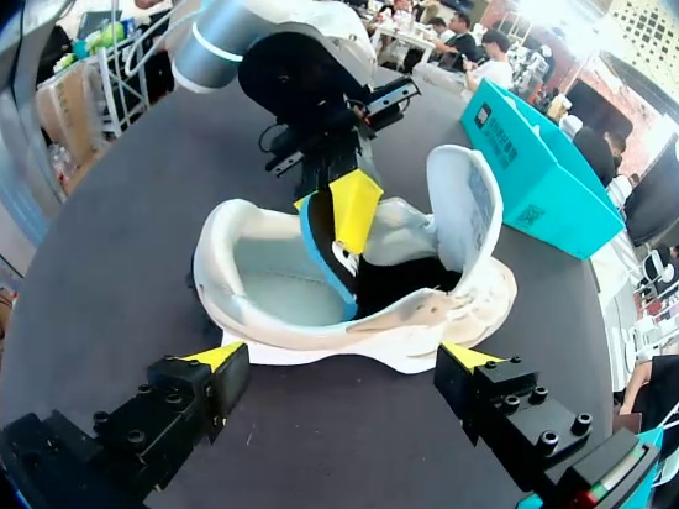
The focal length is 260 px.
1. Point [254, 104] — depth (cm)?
The camera is 37.9 centimetres from point [254, 104].
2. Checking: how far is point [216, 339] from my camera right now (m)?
Depth: 0.189 metres.
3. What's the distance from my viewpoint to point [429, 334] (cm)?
That's 17.1 centimetres.
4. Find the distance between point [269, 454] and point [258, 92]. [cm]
The distance is about 26.5 centimetres.
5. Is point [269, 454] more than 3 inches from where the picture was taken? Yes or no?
yes
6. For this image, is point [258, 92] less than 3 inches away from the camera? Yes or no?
no
